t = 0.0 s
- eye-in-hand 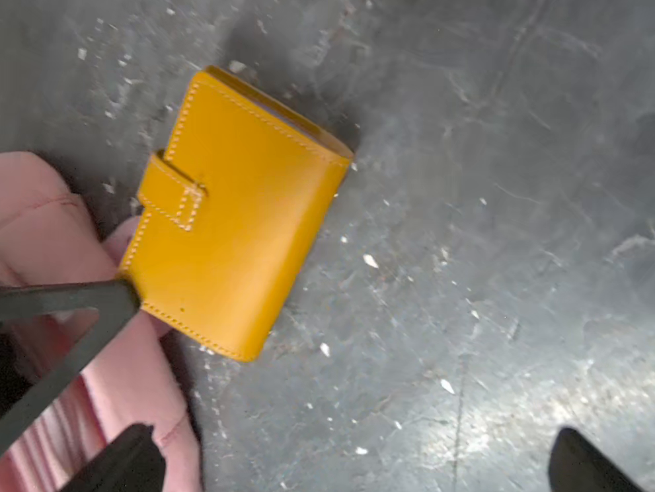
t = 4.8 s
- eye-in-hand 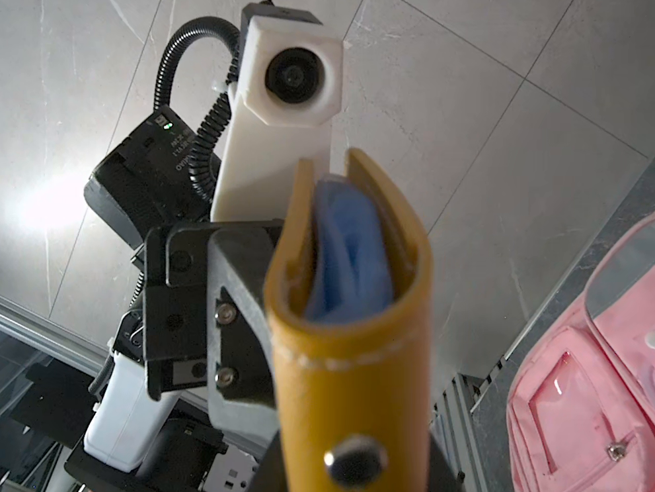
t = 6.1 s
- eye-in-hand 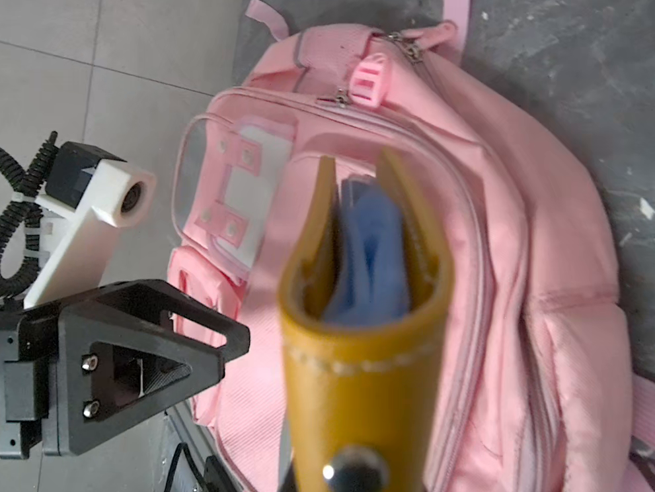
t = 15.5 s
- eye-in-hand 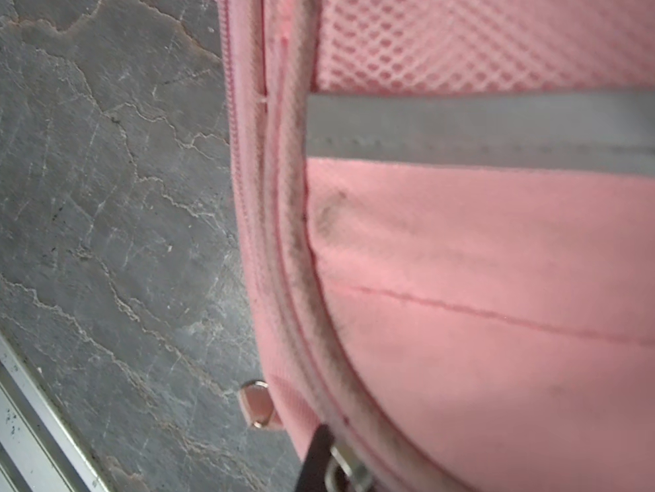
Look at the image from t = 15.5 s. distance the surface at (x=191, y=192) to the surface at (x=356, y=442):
16.3 cm
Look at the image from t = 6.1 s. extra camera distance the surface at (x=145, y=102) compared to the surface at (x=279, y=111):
34.3 cm
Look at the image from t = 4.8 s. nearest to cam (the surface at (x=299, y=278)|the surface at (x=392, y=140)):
The surface at (x=299, y=278)
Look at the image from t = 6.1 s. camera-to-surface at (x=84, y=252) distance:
26.4 cm
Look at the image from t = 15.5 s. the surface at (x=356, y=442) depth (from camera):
8.2 cm
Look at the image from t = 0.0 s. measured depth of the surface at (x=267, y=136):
17.4 cm
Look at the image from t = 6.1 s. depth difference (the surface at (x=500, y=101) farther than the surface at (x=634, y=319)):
4.3 cm
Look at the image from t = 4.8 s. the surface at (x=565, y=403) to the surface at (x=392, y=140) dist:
39.7 cm
